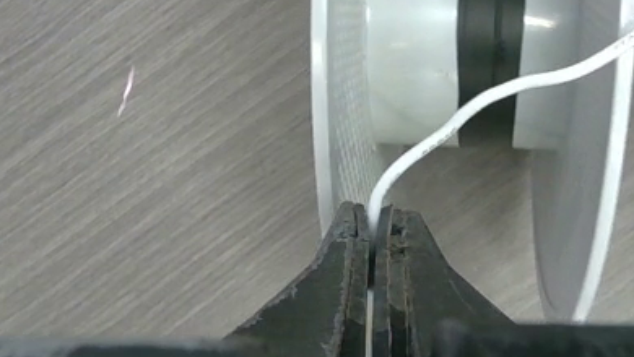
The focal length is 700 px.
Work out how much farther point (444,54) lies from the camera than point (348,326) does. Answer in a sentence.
The extra depth of point (444,54) over point (348,326) is 11.1cm.
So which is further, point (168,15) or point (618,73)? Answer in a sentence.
Checking point (168,15) against point (618,73), the farther from the camera turns out to be point (168,15).
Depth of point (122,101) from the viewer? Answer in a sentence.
The range from the camera to point (122,101) is 36.5cm.
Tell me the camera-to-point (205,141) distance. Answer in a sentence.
Measured from the camera, point (205,141) is 35.5cm away.
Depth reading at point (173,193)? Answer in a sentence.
The distance from the camera to point (173,193) is 35.7cm.
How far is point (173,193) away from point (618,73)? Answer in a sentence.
In the real scene, point (173,193) and point (618,73) are separated by 25.8cm, point to point.
